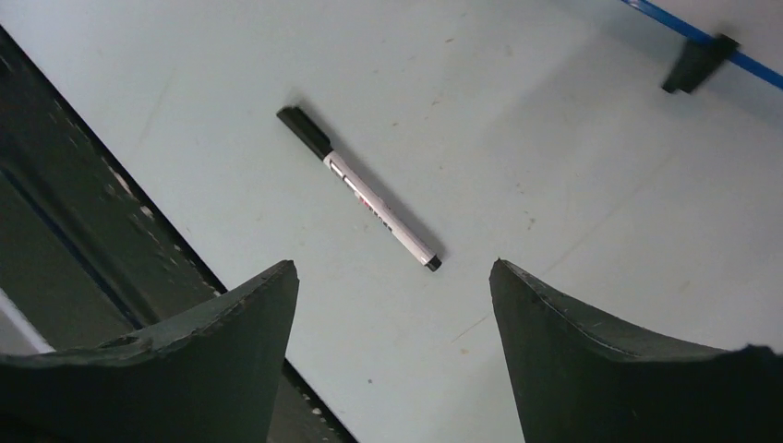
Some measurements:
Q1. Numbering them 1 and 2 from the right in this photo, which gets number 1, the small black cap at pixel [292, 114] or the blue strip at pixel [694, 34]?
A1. the blue strip

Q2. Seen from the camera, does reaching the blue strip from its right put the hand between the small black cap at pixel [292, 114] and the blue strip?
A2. no

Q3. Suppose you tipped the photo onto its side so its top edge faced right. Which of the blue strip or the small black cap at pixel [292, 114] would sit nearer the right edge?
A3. the blue strip

